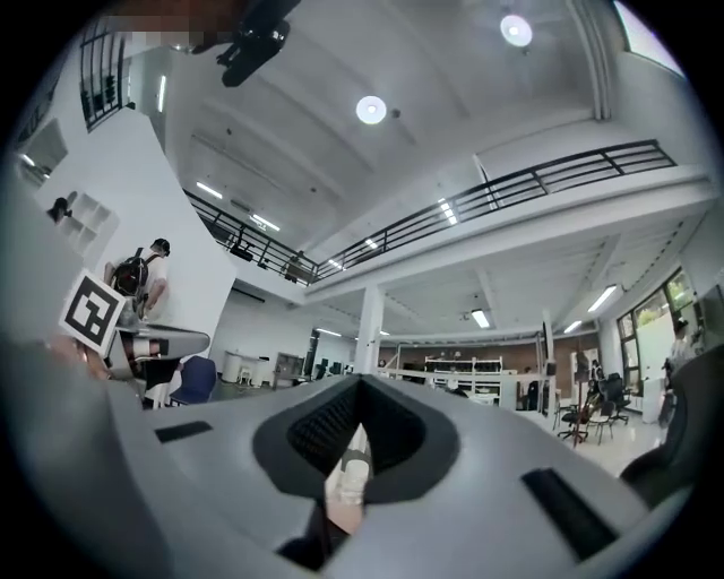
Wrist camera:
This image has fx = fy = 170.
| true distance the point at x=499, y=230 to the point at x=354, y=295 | 2.6 m |
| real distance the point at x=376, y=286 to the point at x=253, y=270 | 3.0 m |
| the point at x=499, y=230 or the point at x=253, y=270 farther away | the point at x=253, y=270 |
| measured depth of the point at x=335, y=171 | 5.0 m |
